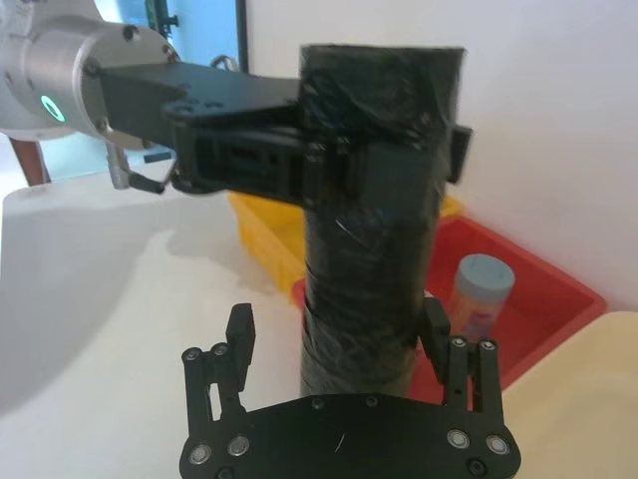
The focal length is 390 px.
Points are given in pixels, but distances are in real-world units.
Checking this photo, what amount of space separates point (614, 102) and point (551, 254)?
0.155 metres

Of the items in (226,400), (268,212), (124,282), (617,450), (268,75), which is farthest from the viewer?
(268,75)

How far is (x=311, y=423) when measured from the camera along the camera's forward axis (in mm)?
107

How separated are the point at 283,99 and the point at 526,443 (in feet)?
1.079

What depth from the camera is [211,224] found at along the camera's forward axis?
1.746 feet

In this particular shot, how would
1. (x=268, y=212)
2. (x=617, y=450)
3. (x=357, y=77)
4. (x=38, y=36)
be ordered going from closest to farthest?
(x=357, y=77)
(x=38, y=36)
(x=617, y=450)
(x=268, y=212)

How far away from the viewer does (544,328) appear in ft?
1.315

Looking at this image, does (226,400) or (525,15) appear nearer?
(226,400)

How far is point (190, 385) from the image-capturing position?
135mm

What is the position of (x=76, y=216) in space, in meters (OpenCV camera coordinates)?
(-0.340, -0.032, 0.540)

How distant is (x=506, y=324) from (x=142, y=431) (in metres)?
0.360

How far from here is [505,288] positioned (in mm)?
343

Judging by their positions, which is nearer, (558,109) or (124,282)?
(558,109)

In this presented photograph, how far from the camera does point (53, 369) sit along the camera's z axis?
361mm

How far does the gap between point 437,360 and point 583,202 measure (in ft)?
1.018

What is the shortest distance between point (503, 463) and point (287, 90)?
5.59 inches

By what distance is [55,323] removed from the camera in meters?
0.401

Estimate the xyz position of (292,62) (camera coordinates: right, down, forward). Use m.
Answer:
(-0.053, -0.333, 0.735)

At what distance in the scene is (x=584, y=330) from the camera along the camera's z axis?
31.4cm

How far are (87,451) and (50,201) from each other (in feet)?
1.323

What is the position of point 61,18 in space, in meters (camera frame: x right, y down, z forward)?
(-0.124, -0.105, 0.185)

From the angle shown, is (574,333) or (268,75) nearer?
(574,333)

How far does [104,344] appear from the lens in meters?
0.382
